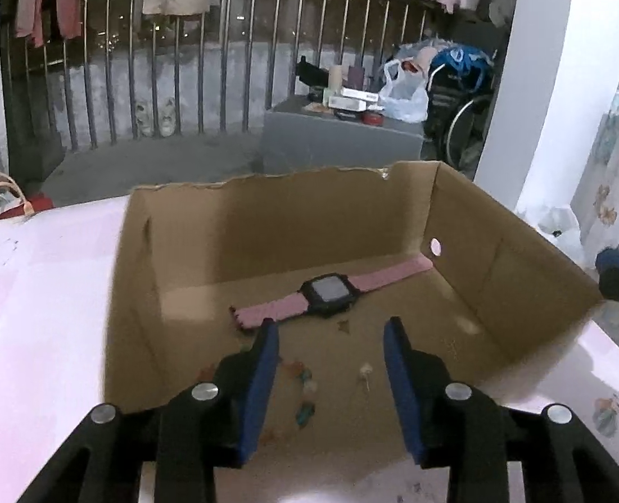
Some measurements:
> Of the spot at (257, 476) and the spot at (142, 161), which sits deeper in the scene?
A. the spot at (257, 476)
B. the spot at (142, 161)
B.
> how far away is the spot at (348, 139) from the camera in this shot
A. 406.3 centimeters
B. 110.0 centimeters
C. 211.5 centimeters
B.
> How far away does the spot at (441, 346) sit from the point where this was shot?
A. 27.9 centimeters
B. 231.2 centimeters
C. 114.3 centimeters
D. 56.5 centimeters
A.
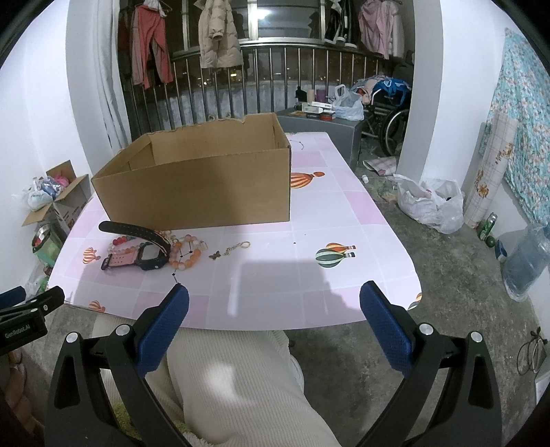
> Of the spot at (189, 188) and the spot at (186, 82), which sits deeper in the scene?
A. the spot at (189, 188)
B. the spot at (186, 82)
B.
> how far away is the spot at (212, 348) from the camera in this shot
A. 3.7 centimeters
B. 8.2 centimeters
C. 18.0 centimeters
D. 39.4 centimeters
C.
> How far away does the spot at (347, 295) sit from the point where this was shot?
A. 45.6 centimeters
B. 21.1 centimeters
C. 14.4 centimeters
D. 31.0 centimeters
B.
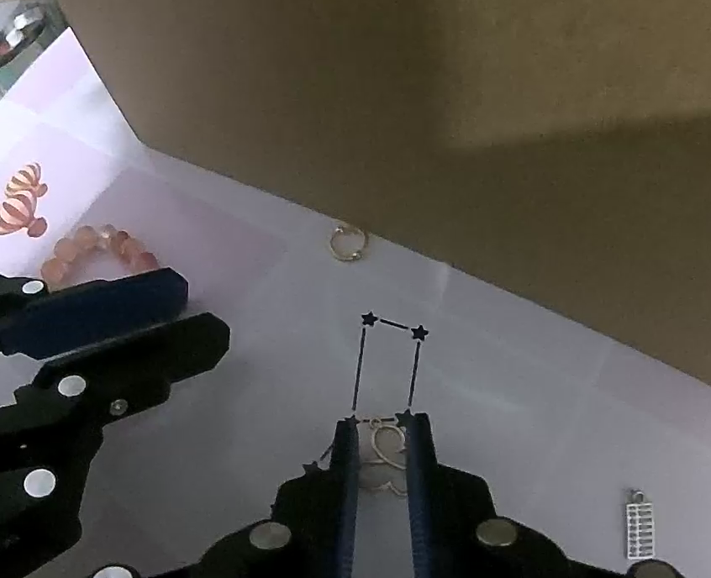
> Of the spot at (107, 174) and the spot at (541, 365), which sits deeper in the scene?
A. the spot at (541, 365)
B. the spot at (107, 174)
B.
> how far away is the spot at (576, 278) from the camera in this shot
A. 21.3 centimeters
B. 11.7 centimeters
C. 6.5 centimeters
B.
> How far away does the spot at (620, 554) sit from the point where this was shot?
A. 10.0 centimeters
B. 5.3 centimeters
A.
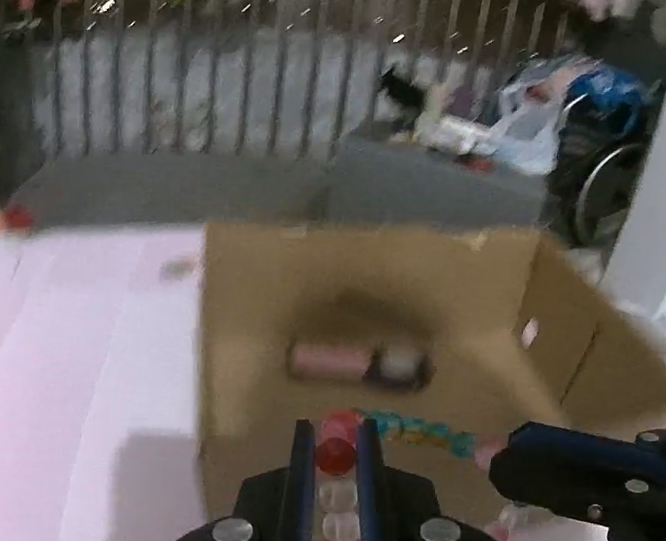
> Of the spot at (190, 168) and the spot at (467, 362), which sits deeper in the scene?
A. the spot at (467, 362)
B. the spot at (190, 168)
B.
> how far away is the spot at (516, 476) from the camera in this shot
A. 29.1 centimeters
B. 14.3 centimeters
C. 59.0 centimeters
B.
> How far away does the spot at (402, 377) sit from the point where this was shot?
A. 169.4 centimeters
B. 81.7 centimeters
C. 39.4 centimeters
C.
